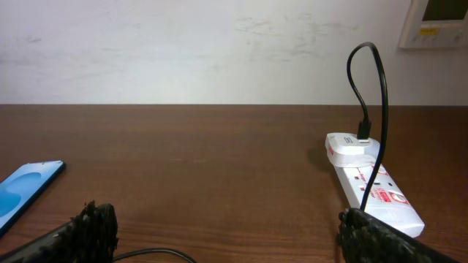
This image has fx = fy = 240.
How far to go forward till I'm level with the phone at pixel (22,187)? 8.4 in
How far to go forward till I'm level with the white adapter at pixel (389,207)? 5.8 in
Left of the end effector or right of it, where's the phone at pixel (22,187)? left
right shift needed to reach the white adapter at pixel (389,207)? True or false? true
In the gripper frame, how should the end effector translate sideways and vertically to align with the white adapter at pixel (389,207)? 7.3 in right and 5.1 in down
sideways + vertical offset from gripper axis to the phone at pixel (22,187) 12.5 in left and 6.1 in down
